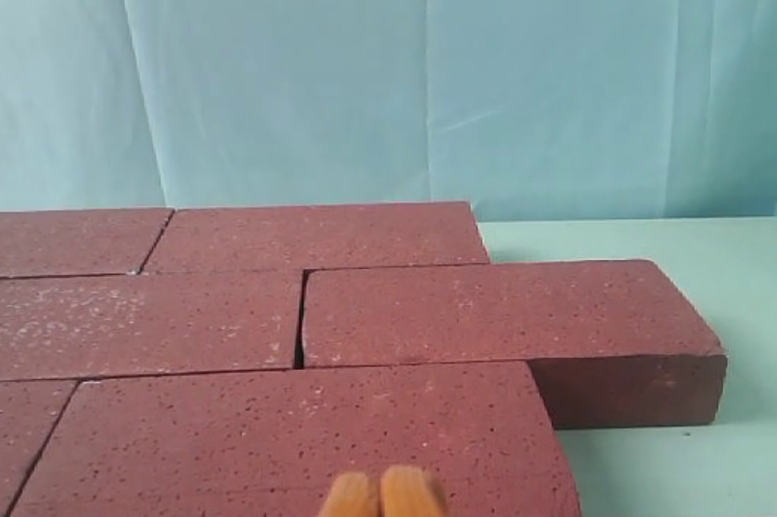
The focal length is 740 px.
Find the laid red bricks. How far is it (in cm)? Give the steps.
Position in the image: (301, 442)
Edges: (37, 465), (557, 441)
Size in the image = sqrt((557 - 37)**2 + (465 - 441)**2) = 521 px
Actual size ~ 23.6 cm
Distance from the camera = focal length * actual size / size in the image = 740 * 23.6 / 521 = 33.5 cm
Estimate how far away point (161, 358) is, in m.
0.409
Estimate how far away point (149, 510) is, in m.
0.311
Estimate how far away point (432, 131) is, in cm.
65.6
